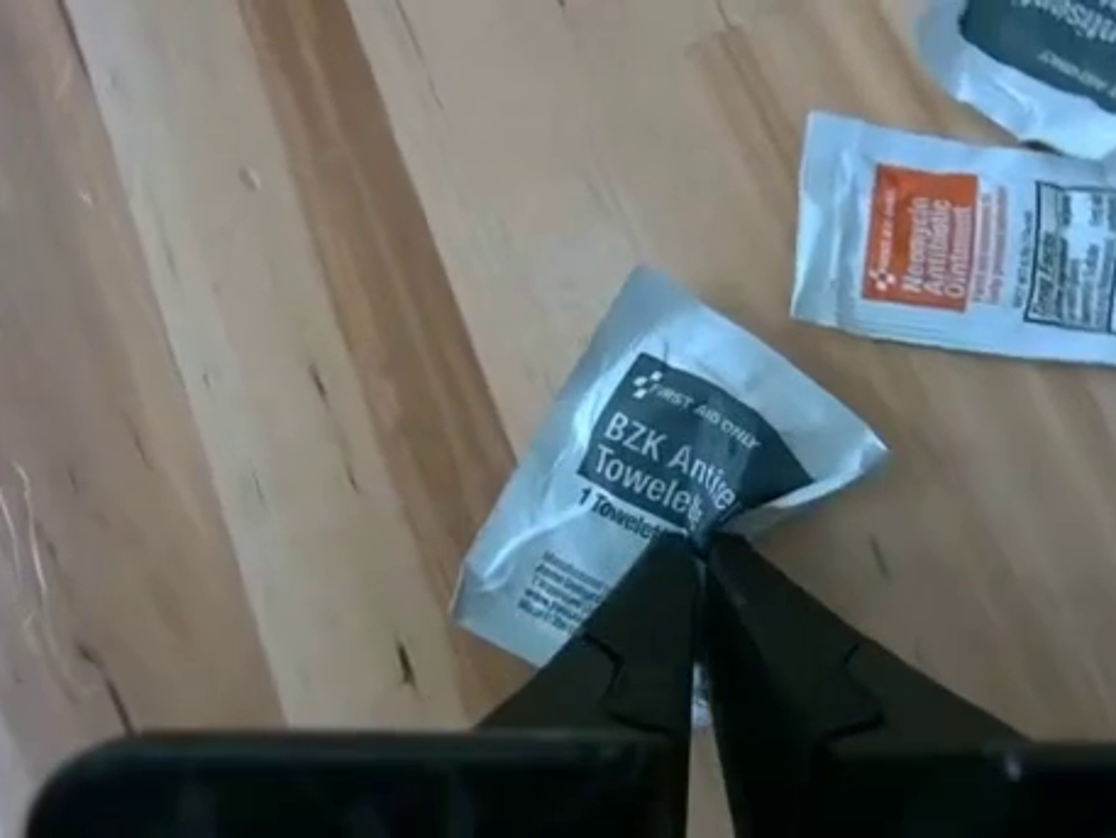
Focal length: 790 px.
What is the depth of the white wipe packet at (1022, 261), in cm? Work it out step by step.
Actual size ≈ 2.6 cm
Opposite edges: (1010, 354), (1038, 153)
Size in pixels = √((1038 − 1010)² + (354 − 153)²) = 203 px
Depth = focal length × actual size / size in pixels = 790 × 2.6 / 203 = 10.1 cm
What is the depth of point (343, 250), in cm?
9.9
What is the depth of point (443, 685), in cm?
9.2
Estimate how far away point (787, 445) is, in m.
0.09
